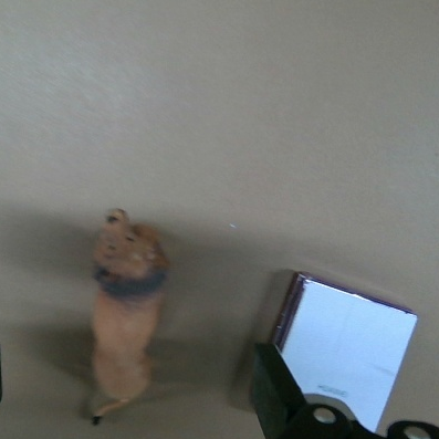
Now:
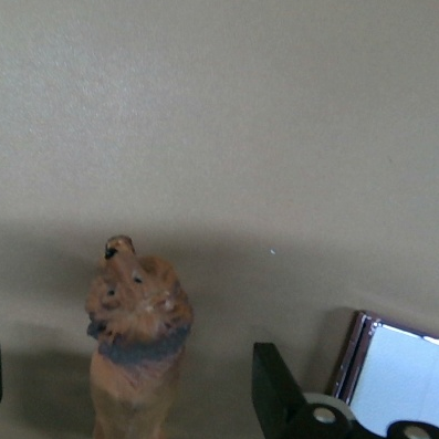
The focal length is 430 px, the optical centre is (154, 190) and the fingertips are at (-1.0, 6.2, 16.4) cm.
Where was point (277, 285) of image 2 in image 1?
[235, 252]
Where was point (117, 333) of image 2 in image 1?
[113, 274]
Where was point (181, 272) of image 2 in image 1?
[161, 238]
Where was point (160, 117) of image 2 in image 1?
[147, 119]
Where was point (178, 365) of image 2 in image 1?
[158, 304]
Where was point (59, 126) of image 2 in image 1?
[67, 124]
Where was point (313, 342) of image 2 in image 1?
[261, 295]
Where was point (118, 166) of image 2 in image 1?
[113, 156]
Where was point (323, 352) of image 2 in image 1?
[269, 303]
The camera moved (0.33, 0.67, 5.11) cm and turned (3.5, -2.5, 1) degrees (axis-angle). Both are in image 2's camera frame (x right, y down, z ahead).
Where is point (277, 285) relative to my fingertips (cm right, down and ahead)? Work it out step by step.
Same point in image 1: (235, 252)
Lens distortion: small
With the camera's turn undone = (235, 252) rotated by (-3.5, 2.5, -1) degrees = (257, 278)
Shift in x = 257 - 277 = -20 px
Pixels from centre = 257 - 154 = 103 px
Depth = (focal length * move right - pixels from centre * move ahead) / shift = (430 * 0.33 - 103 * 5.11) / (-20) = (141.9 - 526.33) / (-20) = -384.43 / (-20) = 19.2 cm
Right of the camera = (x - centre x) * depth / focal length = (277 - 154) * 19.2 / 430 = 5.5 cm
Down from the camera = (y - centre y) * depth / focal length = (285 - 190) * 19.2 / 430 = 4.2 cm
Offset = (right, down, depth) - fingertips = (5.5, 4.2, 19.2) - (-1.0, 6.2, 16.4) = (6.5, -2.0, 2.8) cm
Is that point where the fingertips would close? no
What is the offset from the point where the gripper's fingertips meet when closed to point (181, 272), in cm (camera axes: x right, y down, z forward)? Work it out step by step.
Same point in image 1: (161, 238)
Lens distortion: small
With the camera's turn undone = (161, 238) rotated by (-3.5, 2.5, -1) degrees = (181, 265)
Shift in y = 265 - 272 = -7 px, too small to triangulate
Depth ~ 18.6 cm
Right of the camera = (x - centre x) * depth / focal length = (181 - 154) * 18.6 / 430 = 1.2 cm
Down from the camera = (y - centre y) * depth / focal length = (272 - 190) * 18.6 / 430 = 3.5 cm
Offset = (right, down, depth) - fingertips = (1.2, 3.5, 18.6) - (-1.0, 6.2, 16.4) = (2.2, -2.7, 2.2) cm
Is that point where the fingertips would close? no
